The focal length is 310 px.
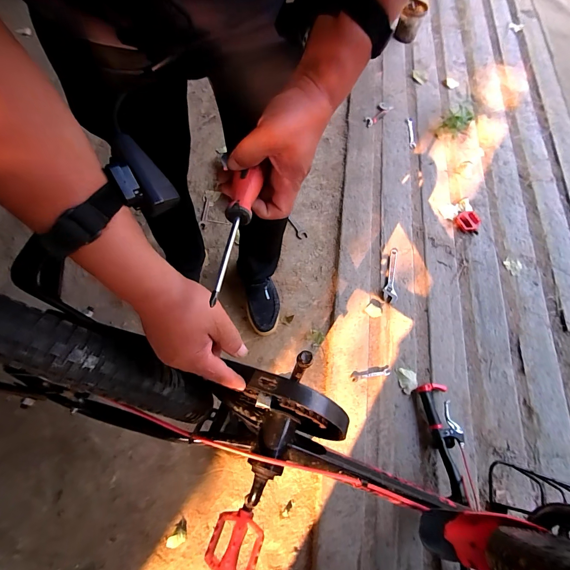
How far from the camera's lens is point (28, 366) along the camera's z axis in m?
0.275

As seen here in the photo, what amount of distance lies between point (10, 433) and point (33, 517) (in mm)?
211

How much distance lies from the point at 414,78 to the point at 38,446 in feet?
6.377

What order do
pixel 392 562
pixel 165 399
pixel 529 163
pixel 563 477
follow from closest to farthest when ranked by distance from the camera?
pixel 165 399, pixel 392 562, pixel 563 477, pixel 529 163

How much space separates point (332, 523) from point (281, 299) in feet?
1.977

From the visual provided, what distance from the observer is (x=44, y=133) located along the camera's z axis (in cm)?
22.1

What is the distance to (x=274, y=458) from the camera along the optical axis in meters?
0.372

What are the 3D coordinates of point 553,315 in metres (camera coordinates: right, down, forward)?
(0.866, 0.096, 0.984)

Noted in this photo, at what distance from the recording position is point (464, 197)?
1.172m

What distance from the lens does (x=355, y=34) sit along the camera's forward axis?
26.9 centimetres

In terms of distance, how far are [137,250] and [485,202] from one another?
1294 mm

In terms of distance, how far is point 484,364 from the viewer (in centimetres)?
92.7

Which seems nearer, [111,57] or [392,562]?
[111,57]

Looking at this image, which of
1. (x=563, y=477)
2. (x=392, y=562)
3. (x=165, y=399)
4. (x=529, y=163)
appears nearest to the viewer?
(x=165, y=399)

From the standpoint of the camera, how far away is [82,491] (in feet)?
2.555

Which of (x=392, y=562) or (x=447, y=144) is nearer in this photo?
(x=392, y=562)

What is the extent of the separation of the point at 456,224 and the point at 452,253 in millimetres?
123

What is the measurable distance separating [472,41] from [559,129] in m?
0.679

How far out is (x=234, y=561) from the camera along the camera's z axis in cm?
43.3

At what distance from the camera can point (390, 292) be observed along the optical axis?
1.000 m

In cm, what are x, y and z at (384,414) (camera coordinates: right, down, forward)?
(27.9, 36.4, 86.6)

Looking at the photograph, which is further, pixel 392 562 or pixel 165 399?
pixel 392 562

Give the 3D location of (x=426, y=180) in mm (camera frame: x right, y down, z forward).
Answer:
(553, -408, 1193)
